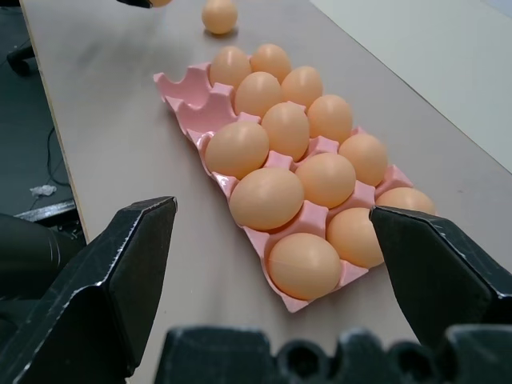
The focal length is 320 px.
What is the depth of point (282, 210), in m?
0.192
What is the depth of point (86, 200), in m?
0.227
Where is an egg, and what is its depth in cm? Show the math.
Pixel: (305, 267)
Edge pixels: (272, 280), (335, 252)
Span in pixels = √((335 − 272)² + (280 − 252)²) = 69 px
Physical span ≈ 4.0 cm
Depth = focal length × physical span / span in pixels = 320 × 4.0 / 69 = 18.6 cm
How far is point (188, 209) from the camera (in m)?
0.235
